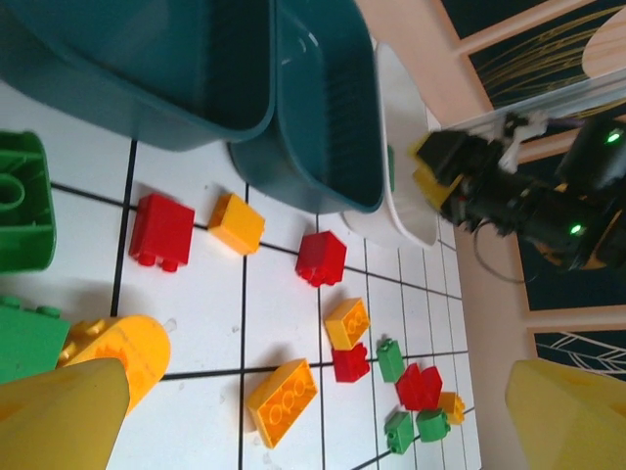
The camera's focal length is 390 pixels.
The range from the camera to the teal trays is 43.7cm.
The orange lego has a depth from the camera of 28.7cm.
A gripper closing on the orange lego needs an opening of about 3.8cm.
